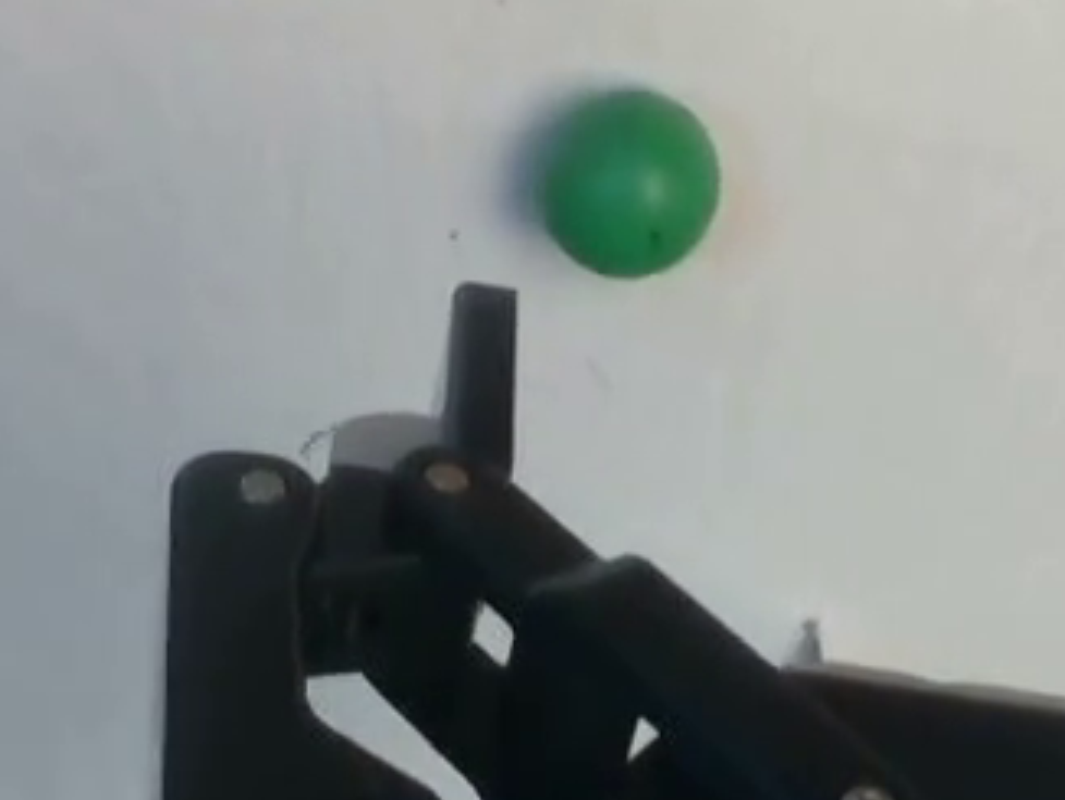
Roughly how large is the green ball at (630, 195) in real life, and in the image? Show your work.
True span ≈ 4.2 cm
Edges: (630, 93), (630, 275)
Apparent span = 275 − 93 = 182 px
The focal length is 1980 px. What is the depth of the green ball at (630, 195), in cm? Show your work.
Distance from the camera = focal length × true span ÷ apparent span = 1980 × 4.2 ÷ 182 = 45.7 cm
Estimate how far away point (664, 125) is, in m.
0.467
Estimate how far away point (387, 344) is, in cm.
53.2
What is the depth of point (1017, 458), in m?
0.563
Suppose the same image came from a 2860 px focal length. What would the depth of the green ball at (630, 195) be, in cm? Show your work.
Distance from the camera = focal length × true span ÷ apparent span = 2860 × 4.2 ÷ 182 = 66.0 cm
